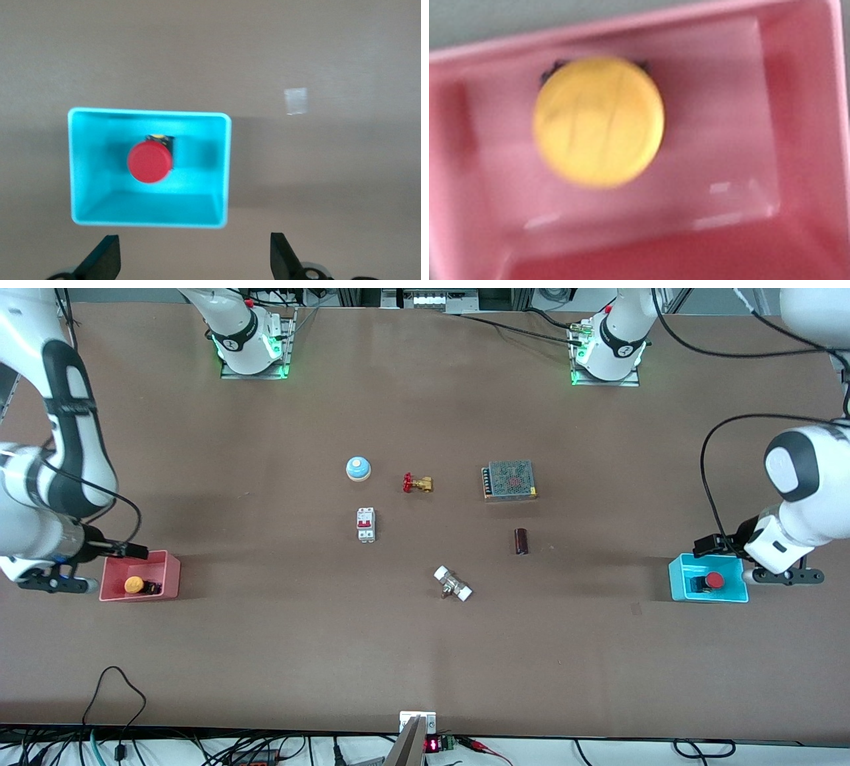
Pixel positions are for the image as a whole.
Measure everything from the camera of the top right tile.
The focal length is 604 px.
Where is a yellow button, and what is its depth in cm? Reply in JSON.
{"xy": [600, 123], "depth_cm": 17.6}
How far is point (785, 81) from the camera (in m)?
0.236
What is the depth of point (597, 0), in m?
0.247
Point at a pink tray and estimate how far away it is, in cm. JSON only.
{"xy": [822, 170], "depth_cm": 22.2}
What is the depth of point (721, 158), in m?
0.265
